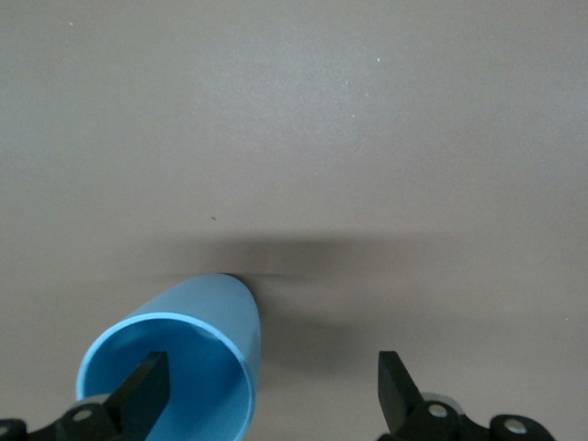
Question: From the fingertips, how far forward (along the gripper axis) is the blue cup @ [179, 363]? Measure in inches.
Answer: 1.7 inches

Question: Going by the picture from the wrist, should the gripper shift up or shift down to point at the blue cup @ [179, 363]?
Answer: down

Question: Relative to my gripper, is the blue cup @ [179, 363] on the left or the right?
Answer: left

